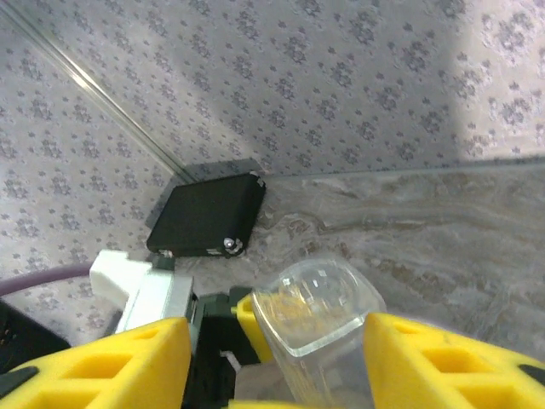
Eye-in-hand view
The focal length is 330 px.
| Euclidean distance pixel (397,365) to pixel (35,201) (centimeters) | 87 |
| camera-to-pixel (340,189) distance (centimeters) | 72 |
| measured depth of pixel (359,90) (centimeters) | 56 |
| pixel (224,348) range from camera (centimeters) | 23 |
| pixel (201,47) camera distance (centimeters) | 61 |
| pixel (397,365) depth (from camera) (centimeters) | 7 |
